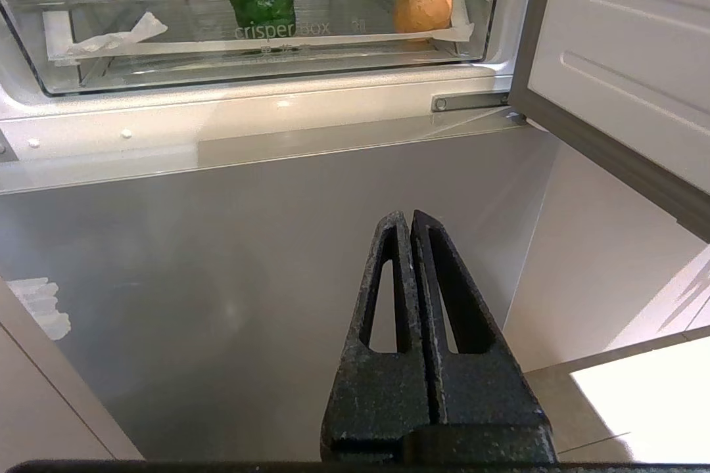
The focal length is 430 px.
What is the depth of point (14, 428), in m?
0.648
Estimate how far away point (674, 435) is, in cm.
102.0
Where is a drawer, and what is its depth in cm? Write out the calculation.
Location: (247, 63)
Opposite edges: (21, 47), (488, 47)
Apparent size = 488 - 21 = 467 px
Physical size ≈ 44.8 cm
Distance = focal length × physical size / apparent size = 430 × 44.8 / 467 = 41.3 cm
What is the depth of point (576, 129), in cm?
37.2
